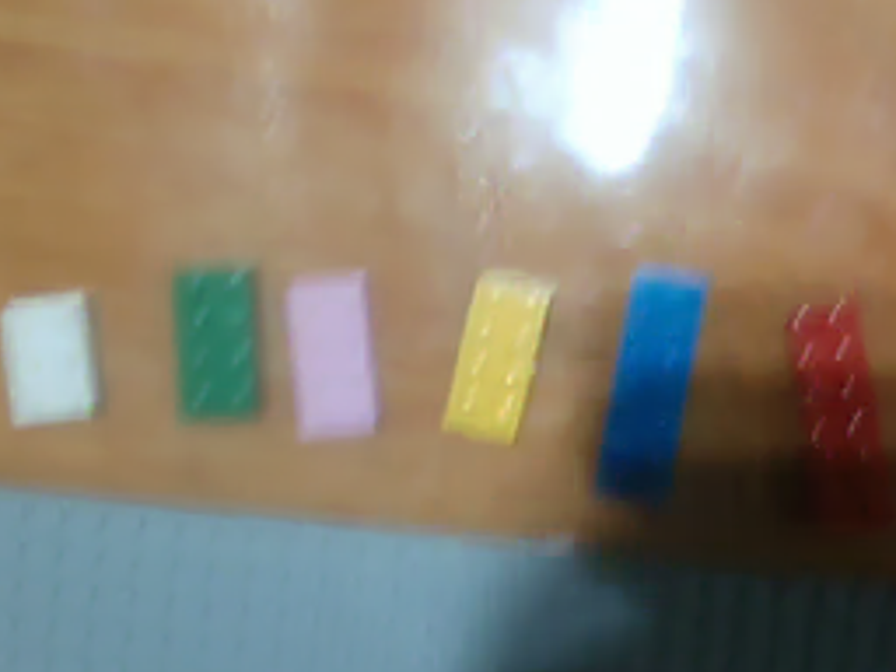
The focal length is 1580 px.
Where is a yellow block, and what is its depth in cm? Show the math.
Pixel: (495, 376)
Endpoints: (477, 439), (518, 273)
Size in pixels = √((518 - 477)² + (439 - 273)²) = 171 px
Actual size ≈ 3.7 cm
Depth = focal length · actual size / size in pixels = 1580 · 3.7 / 171 = 34.2 cm
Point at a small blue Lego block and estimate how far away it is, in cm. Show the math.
Pixel: (666, 309)
Endpoints: (631, 497), (671, 269)
Size in pixels = √((671 - 631)² + (497 - 269)²) = 231 px
Actual size ≈ 5.1 cm
Depth = focal length · actual size / size in pixels = 1580 · 5.1 / 231 = 34.9 cm
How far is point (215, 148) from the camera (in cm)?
34.1
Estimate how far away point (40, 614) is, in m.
0.345
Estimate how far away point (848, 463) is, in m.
0.349
